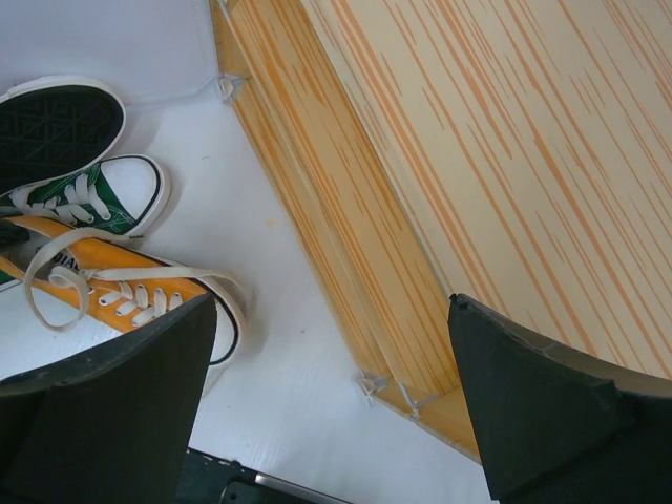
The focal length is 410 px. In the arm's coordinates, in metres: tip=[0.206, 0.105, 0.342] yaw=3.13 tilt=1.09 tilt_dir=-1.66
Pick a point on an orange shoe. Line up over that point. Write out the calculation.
Orange shoe: pixel (124, 288)
Going straight down, the gripper lands at: (286, 324)
Error right in the image ≈ -0.153 m
Error up in the image ≈ 0.029 m
Image right, in the arm's axes = (cos(yaw), sin(yaw)) = (cos(3.13), sin(3.13)) = (-1.000, 0.012)
Image up, in the arm's axes = (-sin(yaw), cos(yaw)) = (-0.012, -1.000)
Move = error right × image right + error up × image up = -0.153 × (-1.000, 0.012) + 0.029 × (-0.012, -1.000) = (0.153, -0.031) m
Target = tip + move = (0.206, 0.105) + (0.153, -0.031) = (0.359, 0.074) m
Distance to move = √(0.153² + (-0.031)²) = 0.156 m
Lined up already (within 0.02 m)? 0.156 ≥ 0.02, so no
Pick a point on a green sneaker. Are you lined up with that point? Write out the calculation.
Green sneaker: pixel (118, 194)
Going straight down, the gripper lands at: (286, 324)
Error right in the image ≈ -0.181 m
Error up in the image ≈ 0.131 m
Image right, in the arm's axes = (cos(yaw), sin(yaw)) = (cos(3.13), sin(3.13)) = (-1.000, 0.012)
Image up, in the arm's axes = (-sin(yaw), cos(yaw)) = (-0.012, -1.000)
Move = error right × image right + error up × image up = -0.181 × (-1.000, 0.012) + 0.131 × (-0.012, -1.000) = (0.179, -0.133) m
Target = tip + move = (0.206, 0.105) + (0.179, -0.133) = (0.385, -0.028) m
Distance to move = √(0.179² + (-0.133)²) = 0.223 m
Lined up (within 0.02 m)? 0.223 ≥ 0.02, so no
